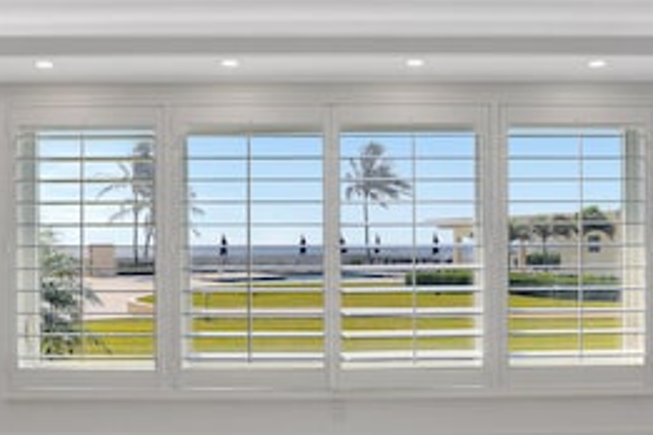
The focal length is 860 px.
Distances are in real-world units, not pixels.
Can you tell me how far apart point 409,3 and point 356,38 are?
360mm

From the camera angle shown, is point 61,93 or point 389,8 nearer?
point 389,8

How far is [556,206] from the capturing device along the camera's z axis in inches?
197

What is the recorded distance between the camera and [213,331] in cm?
492

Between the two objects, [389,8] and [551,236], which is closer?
[389,8]

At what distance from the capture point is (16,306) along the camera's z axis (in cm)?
494

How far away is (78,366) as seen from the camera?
4919 mm

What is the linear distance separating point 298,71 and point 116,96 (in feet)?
3.62

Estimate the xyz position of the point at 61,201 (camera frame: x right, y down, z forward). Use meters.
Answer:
(-1.51, -0.09, 4.94)

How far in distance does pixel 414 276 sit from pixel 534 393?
0.98 m

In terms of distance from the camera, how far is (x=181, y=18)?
428 centimetres

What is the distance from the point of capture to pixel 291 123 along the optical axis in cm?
500

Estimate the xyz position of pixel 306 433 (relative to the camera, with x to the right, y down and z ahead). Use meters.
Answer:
(-0.11, 1.25, 4.93)

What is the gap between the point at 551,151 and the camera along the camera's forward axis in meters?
5.03

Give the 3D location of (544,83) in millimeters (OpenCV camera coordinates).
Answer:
(1273, -778, 5043)

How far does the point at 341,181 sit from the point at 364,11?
1106 millimetres

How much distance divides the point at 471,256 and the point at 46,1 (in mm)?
2634

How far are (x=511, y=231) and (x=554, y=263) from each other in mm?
310

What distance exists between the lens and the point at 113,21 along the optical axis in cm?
435

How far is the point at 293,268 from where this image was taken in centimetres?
493
